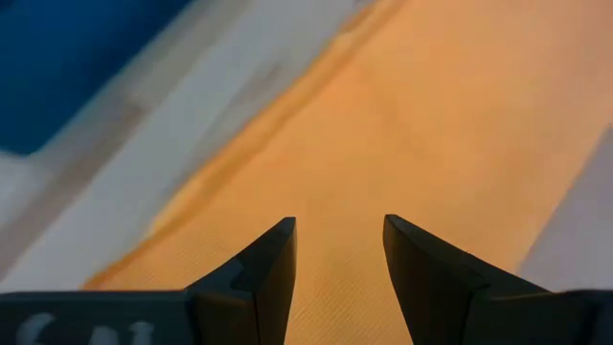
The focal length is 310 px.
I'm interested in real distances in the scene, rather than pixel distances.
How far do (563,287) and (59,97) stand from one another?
296 millimetres

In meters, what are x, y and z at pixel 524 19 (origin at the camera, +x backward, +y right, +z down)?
(-0.195, 0.137, -0.099)

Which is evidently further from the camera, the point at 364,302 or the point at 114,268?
the point at 114,268

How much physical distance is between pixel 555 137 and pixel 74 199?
0.28 metres

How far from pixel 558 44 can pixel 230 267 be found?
0.745 ft

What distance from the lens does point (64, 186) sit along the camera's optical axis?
0.630 ft

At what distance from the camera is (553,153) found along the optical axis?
0.526 feet

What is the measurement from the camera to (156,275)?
0.531 ft

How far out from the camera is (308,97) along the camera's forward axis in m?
0.19

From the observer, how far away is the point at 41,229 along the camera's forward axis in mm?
182

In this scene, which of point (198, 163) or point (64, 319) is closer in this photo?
point (64, 319)

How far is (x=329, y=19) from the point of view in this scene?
0.22m

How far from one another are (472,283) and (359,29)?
0.630 feet

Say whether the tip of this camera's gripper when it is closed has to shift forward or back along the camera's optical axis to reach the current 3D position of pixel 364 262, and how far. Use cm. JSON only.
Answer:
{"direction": "forward", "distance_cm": 4.1}

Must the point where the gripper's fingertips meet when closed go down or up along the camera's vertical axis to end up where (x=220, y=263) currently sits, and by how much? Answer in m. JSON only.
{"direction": "down", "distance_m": 0.026}

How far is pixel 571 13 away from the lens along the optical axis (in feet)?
0.63

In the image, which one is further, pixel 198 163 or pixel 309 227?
pixel 198 163

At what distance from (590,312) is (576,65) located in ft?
0.67

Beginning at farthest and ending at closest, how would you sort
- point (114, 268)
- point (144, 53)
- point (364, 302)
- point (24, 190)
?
1. point (144, 53)
2. point (24, 190)
3. point (114, 268)
4. point (364, 302)

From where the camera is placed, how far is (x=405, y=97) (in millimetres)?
185

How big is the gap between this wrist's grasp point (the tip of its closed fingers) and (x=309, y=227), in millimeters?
53

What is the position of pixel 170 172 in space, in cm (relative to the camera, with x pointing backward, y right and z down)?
(-18.6, -8.3, -0.2)

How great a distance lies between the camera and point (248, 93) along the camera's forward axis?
201mm

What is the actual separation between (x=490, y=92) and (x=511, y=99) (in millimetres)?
12

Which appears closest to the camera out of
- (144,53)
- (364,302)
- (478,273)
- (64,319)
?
(64,319)

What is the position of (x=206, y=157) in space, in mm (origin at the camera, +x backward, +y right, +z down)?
(-187, -62, -11)

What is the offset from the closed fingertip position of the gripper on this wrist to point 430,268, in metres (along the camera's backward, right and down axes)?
(0.038, 0.018, 0.002)
